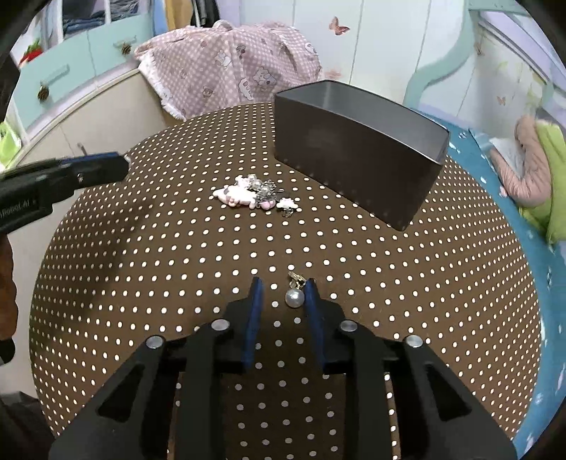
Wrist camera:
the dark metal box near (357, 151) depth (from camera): 14.2 cm
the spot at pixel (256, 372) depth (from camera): 10.0 cm
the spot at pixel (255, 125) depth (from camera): 25.7 cm
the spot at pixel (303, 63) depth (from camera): 85.3 cm
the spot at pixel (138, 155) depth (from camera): 22.5 cm
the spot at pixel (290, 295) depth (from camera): 12.4 cm
